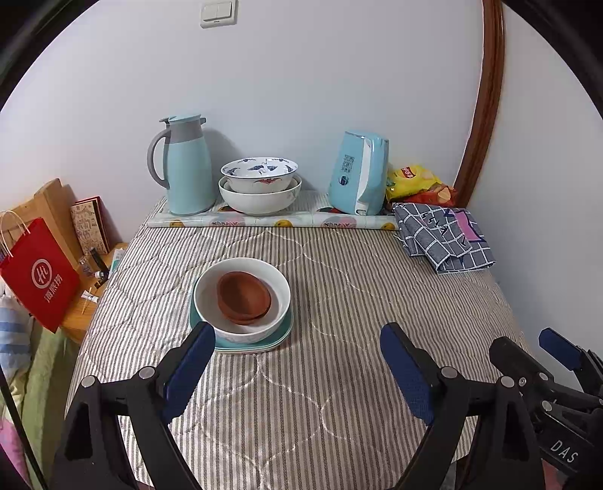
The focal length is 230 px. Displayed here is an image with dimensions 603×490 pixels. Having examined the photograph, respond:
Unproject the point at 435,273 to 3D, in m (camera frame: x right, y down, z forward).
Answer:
(0.298, 0.024, 0.441)

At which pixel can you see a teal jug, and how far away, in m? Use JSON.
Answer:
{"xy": [187, 165], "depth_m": 0.446}

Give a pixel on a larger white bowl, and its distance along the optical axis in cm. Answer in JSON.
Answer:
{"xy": [259, 197], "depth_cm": 45.2}

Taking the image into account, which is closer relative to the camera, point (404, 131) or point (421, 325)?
point (421, 325)

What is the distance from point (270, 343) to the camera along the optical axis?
276 millimetres

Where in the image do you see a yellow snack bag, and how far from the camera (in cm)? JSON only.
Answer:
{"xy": [413, 180], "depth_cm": 55.6}

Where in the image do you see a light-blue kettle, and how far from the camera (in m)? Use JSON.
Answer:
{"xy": [358, 173], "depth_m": 0.486}

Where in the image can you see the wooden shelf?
(77, 320)

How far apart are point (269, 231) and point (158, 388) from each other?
448 millimetres

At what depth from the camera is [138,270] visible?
0.387 meters

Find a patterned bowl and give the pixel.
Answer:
(259, 173)

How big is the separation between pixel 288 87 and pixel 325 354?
1.937 ft

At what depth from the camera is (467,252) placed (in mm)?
457

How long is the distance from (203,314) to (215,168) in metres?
0.477

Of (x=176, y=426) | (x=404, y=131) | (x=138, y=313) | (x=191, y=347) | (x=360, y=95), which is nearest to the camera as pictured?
(x=191, y=347)

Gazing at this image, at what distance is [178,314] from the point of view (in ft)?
1.085

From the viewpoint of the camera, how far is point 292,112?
1.664ft

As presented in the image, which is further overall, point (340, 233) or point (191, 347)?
point (340, 233)

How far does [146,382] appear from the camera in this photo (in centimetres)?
6.4

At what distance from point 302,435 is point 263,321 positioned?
6.16 inches

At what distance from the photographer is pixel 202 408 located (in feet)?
0.763

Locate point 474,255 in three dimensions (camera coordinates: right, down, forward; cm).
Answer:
(44.6, -1.8, 46.2)

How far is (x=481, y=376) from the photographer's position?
267 mm
